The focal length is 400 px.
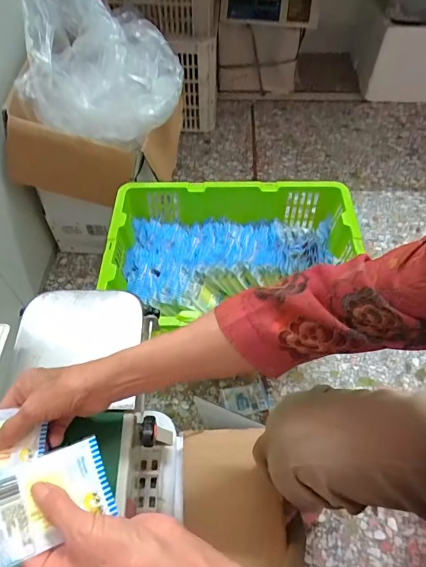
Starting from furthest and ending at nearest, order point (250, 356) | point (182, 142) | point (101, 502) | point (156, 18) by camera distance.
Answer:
point (182, 142) → point (156, 18) → point (250, 356) → point (101, 502)

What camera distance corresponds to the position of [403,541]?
74.0cm

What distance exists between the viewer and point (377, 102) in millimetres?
1765

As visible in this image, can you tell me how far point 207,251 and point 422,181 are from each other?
0.983m

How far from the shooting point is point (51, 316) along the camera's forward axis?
518mm

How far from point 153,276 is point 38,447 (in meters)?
0.464

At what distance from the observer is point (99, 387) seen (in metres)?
0.365

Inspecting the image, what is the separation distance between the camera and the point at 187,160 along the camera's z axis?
1451mm

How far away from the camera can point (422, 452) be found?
0.384m

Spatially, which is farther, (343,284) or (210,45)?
(210,45)

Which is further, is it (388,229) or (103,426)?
(388,229)

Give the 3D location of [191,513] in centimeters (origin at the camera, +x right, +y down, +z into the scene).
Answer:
(-2.9, 30.6, 51.7)

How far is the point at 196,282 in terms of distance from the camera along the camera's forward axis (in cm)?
82.5

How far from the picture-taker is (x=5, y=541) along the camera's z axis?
0.906 ft

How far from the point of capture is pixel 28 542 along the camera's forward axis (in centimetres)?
27.9

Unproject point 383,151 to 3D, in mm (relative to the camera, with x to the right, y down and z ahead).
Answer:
(648, -499, 1543)

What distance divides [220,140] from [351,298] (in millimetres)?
1388

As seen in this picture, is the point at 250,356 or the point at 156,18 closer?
the point at 250,356

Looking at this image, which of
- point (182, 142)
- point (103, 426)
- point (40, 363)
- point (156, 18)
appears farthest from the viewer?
point (182, 142)

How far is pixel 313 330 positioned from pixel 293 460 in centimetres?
13.0

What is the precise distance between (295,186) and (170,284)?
0.337m

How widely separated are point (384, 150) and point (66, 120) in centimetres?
119.9

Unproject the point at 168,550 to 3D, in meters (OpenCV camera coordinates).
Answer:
(-0.030, 0.178, 0.258)
